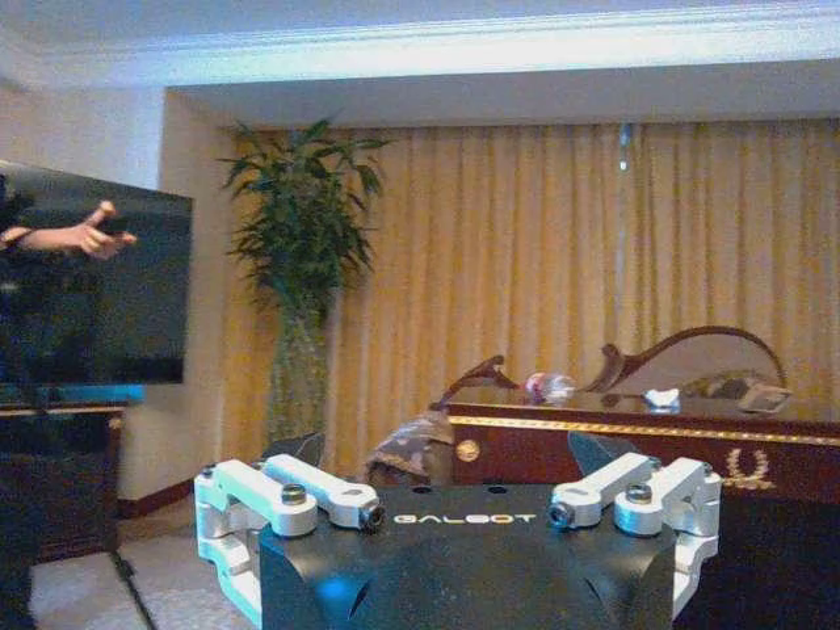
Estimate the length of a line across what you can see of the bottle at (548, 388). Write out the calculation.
True size ~ 11.3 cm
Opposite edges: (526, 388), (574, 388)
Apparent size = 574 - 526 = 48 px
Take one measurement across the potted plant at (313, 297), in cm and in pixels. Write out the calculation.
True size ~ 148.2 cm
Opposite edges: (303, 130), (322, 423)
Apparent size = sqrt((322 - 303)**2 + (423 - 130)**2) = 294 px
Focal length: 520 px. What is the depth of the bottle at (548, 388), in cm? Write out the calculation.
Depth = focal length * true size / apparent size = 520 * 11.3 / 48 = 122.4 cm
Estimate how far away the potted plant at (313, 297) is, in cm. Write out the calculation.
Depth = focal length * true size / apparent size = 520 * 148.2 / 294 = 262.1 cm
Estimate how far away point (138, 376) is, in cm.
238.4
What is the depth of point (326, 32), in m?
2.547
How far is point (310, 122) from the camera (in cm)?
318.9
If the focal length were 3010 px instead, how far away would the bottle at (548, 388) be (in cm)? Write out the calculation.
Depth = focal length * true size / apparent size = 3010 * 11.3 / 48 = 708.6 cm
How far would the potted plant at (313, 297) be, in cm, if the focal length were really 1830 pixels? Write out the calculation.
Depth = focal length * true size / apparent size = 1830 * 148.2 / 294 = 922.5 cm
